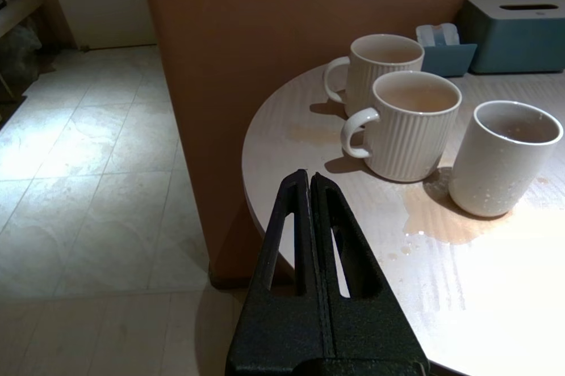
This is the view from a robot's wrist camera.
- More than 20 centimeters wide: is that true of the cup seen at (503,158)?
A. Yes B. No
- B
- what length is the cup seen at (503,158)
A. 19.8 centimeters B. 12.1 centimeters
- B
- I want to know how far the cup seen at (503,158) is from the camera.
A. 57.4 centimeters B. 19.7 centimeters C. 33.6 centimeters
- C
